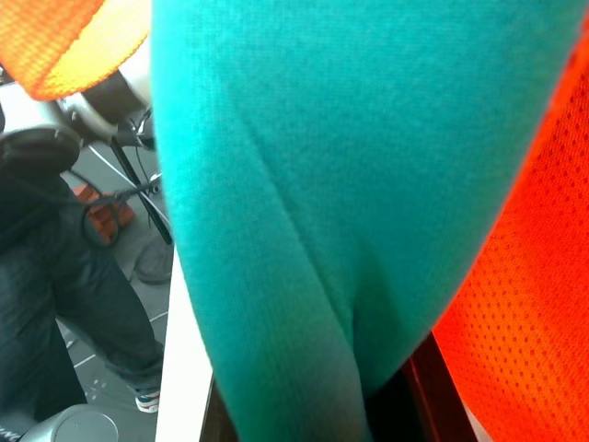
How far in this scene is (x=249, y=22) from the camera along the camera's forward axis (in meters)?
0.050

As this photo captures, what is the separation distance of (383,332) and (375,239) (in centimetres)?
1.6

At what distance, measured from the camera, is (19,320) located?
56.2 centimetres

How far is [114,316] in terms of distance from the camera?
810mm

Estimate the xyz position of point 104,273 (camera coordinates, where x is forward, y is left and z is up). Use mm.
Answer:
(770, 395, -114)

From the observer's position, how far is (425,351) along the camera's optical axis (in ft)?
0.199

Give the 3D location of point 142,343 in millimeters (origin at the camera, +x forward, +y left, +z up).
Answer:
(889, 363, -304)

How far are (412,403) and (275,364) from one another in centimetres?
2.3

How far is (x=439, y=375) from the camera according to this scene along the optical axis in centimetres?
5.9

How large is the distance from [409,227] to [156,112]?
0.041 meters

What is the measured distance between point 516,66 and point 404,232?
0.090 feet

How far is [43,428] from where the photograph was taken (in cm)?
35.0

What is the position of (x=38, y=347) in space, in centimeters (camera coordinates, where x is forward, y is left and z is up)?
(59.1, 41.4, -20.9)

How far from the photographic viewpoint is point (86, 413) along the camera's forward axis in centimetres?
36.8

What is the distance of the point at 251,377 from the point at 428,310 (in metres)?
0.029

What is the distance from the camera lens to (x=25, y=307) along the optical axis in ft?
1.865

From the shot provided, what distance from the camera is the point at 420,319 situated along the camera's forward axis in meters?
0.058

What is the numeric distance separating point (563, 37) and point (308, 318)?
0.053 m
